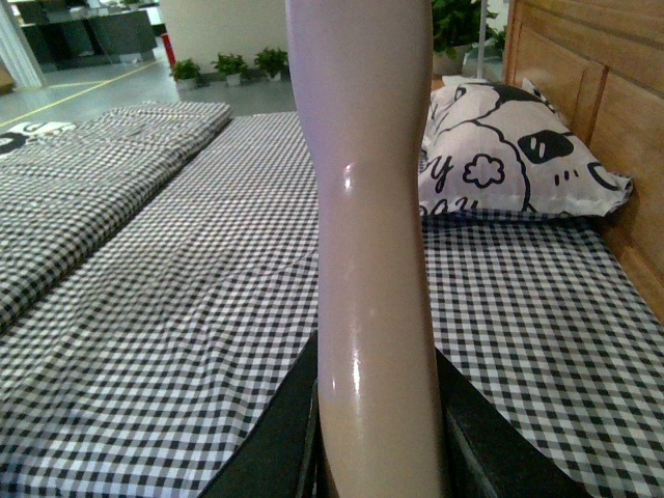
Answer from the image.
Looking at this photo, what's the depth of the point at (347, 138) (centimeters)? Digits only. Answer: 9.7
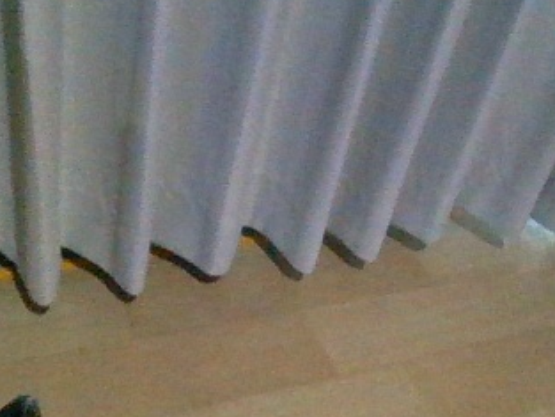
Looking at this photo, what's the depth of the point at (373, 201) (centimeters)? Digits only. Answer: 113.0
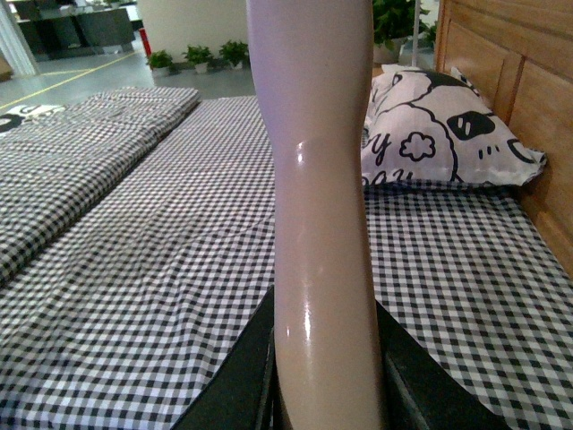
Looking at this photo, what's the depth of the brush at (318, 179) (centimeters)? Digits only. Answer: 9.0
